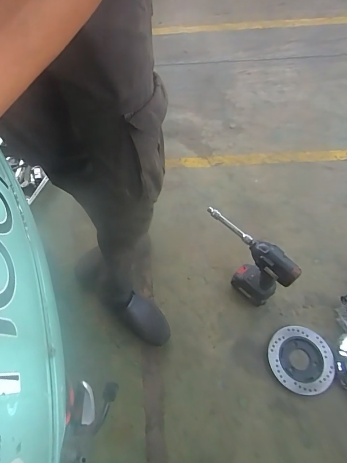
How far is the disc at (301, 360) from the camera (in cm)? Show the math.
Opposite edges: (301, 326), (301, 395)
True span parallel to the image plane ~ 19.1 cm
Span in the image = 395 - 326 = 69 px
Focal length ~ 320 px
Distance from the camera = focal length * true span / span in the image = 320 * 19.1 / 69 = 88.6 cm
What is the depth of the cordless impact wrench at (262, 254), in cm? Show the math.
Opposite edges: (207, 209), (292, 283)
True span parallel to the image plane ~ 31.8 cm
Span in the image = sqrt((292 - 207)**2 + (283 - 209)**2) = 113 px
Distance from the camera = focal length * true span / span in the image = 320 * 31.8 / 113 = 90.1 cm
